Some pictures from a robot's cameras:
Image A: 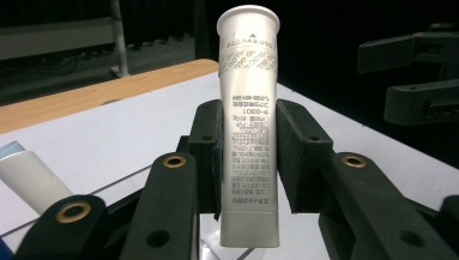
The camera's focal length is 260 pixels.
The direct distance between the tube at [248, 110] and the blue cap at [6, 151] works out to 8.2cm.
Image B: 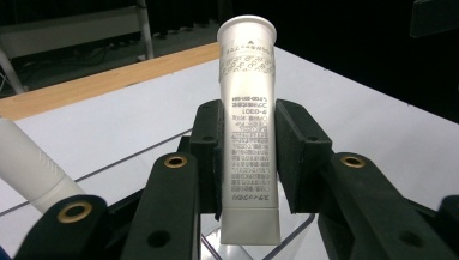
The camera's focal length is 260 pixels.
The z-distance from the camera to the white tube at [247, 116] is 8.9cm.
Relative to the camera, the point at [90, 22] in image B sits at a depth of 148.5cm.
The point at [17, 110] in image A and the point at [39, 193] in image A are 34.2cm apart.
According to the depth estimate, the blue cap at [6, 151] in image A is 8.6cm from the camera.
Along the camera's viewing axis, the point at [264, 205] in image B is 8.6cm out.
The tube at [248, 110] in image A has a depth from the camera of 8.8cm.
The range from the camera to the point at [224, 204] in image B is 8.8cm.
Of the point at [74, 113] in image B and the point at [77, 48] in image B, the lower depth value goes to the point at [74, 113] in image B.
